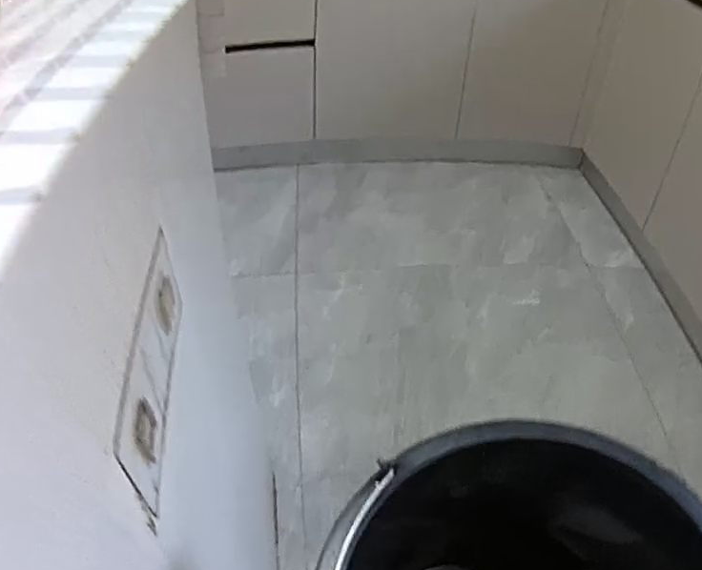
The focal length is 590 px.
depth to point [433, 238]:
1.6 m
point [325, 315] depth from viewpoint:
1.4 m
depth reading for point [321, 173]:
1.8 m
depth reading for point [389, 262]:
1.5 m
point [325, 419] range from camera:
1.1 m
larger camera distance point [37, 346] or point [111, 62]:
point [111, 62]
